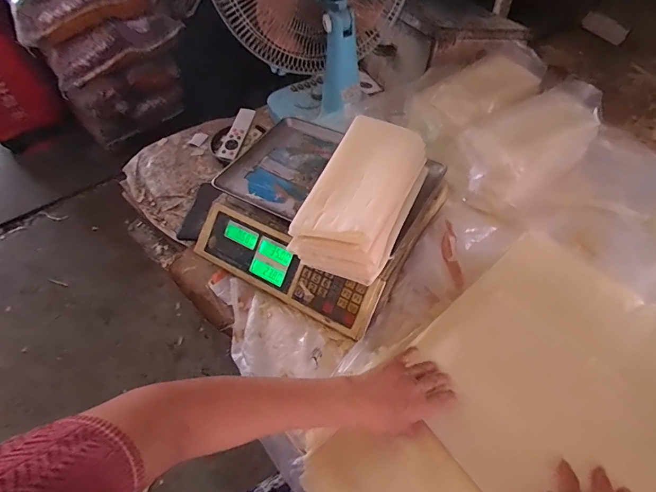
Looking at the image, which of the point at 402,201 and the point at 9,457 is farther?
the point at 402,201

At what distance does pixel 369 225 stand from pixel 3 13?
157.9 centimetres

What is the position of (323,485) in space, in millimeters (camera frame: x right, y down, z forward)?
(-5, 279, 463)

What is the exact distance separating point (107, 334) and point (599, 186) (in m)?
1.24

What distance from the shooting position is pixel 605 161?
77.8 cm

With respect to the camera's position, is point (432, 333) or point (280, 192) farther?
point (280, 192)

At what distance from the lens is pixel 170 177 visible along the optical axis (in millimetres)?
870

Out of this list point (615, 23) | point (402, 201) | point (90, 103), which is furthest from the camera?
point (90, 103)

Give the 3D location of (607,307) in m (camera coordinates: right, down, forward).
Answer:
(0.410, 0.091, 0.583)

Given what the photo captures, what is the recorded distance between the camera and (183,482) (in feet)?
3.02

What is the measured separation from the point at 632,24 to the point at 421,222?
41.67 inches

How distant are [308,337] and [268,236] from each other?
17.5 centimetres

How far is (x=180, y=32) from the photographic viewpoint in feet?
4.89

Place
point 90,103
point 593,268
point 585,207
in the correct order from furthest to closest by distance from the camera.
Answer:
point 90,103, point 585,207, point 593,268

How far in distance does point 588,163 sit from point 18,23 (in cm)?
164.7

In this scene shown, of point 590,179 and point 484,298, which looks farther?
point 590,179

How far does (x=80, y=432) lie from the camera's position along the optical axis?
277mm

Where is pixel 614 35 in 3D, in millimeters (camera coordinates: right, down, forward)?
(845, -618, 1169)

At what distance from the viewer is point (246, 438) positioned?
401 millimetres

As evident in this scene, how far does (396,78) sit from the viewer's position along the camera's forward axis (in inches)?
40.03

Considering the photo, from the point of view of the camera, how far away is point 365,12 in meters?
0.83

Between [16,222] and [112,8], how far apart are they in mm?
811

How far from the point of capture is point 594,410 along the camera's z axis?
1.663 ft
